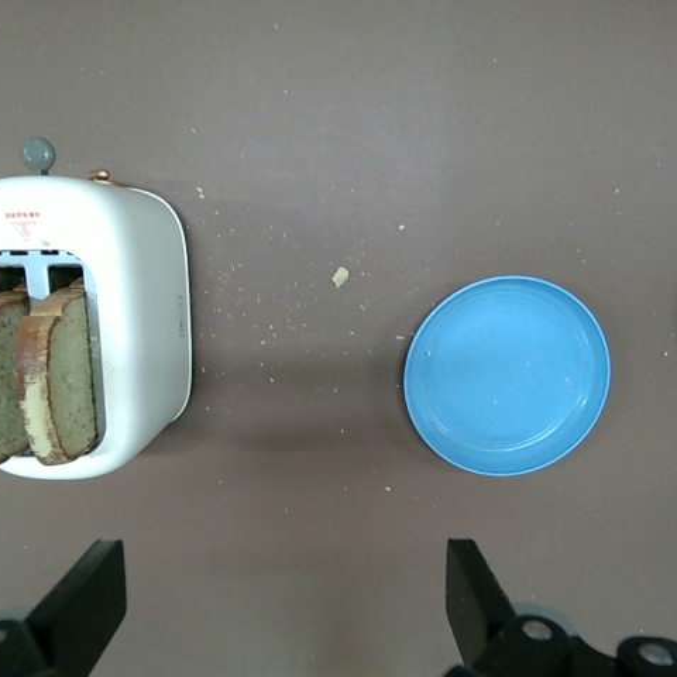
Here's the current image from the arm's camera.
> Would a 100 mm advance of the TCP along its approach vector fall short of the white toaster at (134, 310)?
Yes
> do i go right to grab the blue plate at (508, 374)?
Yes
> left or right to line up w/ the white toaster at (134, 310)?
left
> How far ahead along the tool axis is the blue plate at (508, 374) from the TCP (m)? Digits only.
0.379
